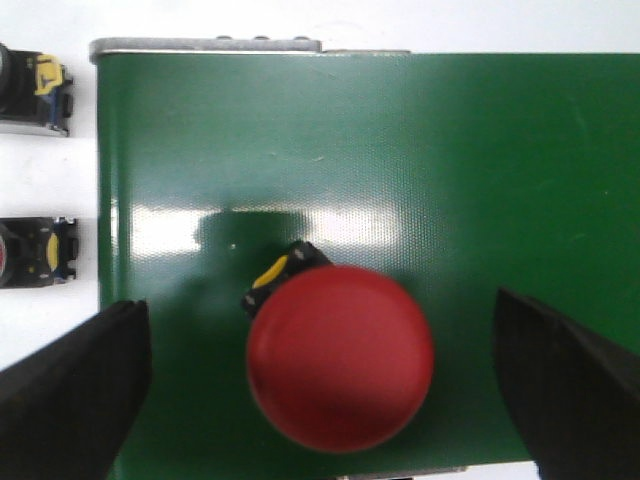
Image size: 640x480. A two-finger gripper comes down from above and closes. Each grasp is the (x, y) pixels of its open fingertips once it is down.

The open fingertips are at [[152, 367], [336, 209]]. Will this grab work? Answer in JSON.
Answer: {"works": false, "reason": "slips"}

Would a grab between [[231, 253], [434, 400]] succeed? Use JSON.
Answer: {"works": true}

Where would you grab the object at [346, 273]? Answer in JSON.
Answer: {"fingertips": [[224, 390], [430, 278]]}

